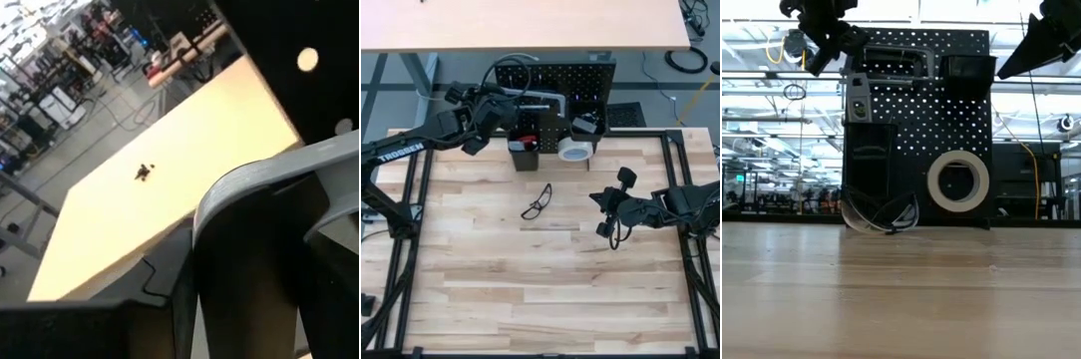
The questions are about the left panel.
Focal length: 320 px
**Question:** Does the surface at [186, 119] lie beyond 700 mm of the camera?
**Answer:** Yes.

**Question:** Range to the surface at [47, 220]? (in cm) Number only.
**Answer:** 335

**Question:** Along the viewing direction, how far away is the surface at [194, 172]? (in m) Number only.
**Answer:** 0.94

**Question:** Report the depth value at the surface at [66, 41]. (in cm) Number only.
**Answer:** 442

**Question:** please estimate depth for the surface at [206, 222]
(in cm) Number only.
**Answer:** 9

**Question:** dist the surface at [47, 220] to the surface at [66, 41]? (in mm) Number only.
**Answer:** 2465

